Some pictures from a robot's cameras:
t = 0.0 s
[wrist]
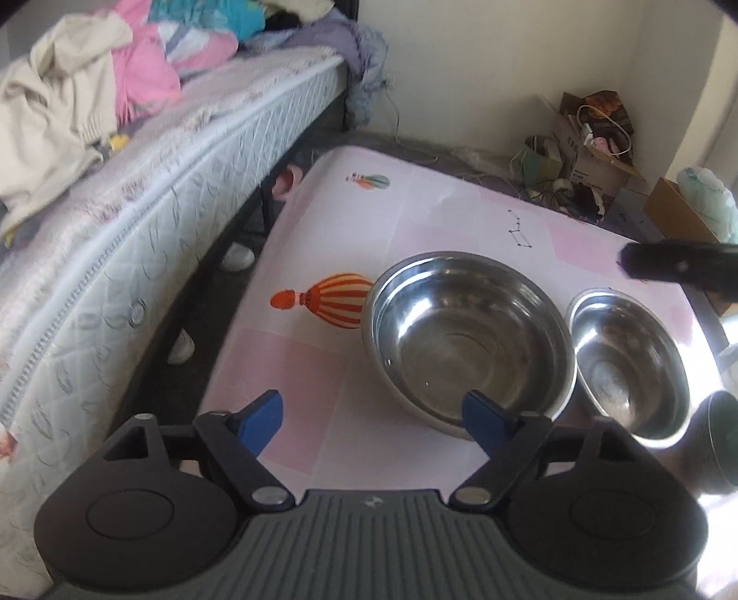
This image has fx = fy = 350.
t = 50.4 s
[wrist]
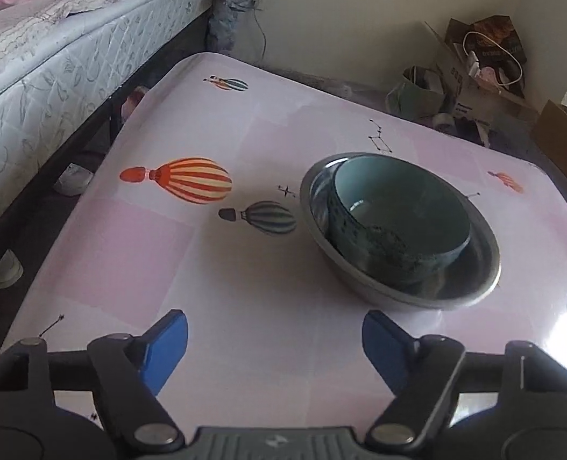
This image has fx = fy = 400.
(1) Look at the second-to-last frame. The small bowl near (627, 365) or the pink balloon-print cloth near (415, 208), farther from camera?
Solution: pink balloon-print cloth
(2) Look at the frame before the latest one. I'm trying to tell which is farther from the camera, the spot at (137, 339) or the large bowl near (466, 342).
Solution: spot at (137, 339)
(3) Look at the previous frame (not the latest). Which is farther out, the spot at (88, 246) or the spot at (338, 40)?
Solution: spot at (338, 40)
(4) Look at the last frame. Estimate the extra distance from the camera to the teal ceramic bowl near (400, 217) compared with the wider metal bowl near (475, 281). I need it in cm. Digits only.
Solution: 4.4
